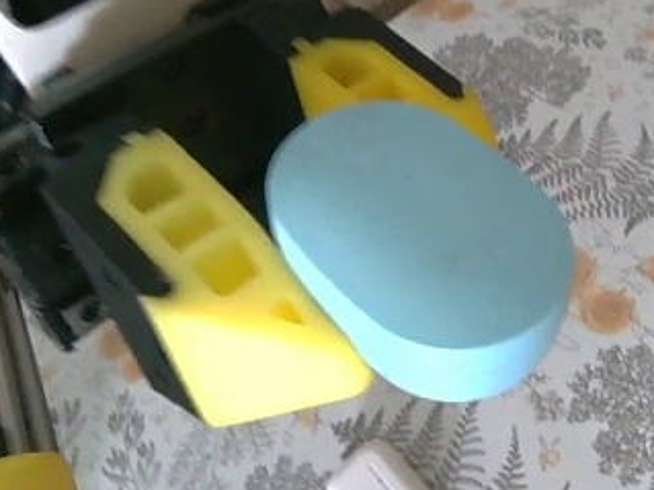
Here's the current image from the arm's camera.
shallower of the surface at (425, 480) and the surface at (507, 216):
surface at (507, 216)
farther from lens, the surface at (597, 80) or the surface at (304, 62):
surface at (597, 80)
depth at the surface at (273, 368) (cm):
14.6
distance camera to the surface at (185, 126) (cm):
19.3
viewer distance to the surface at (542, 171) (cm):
53.4
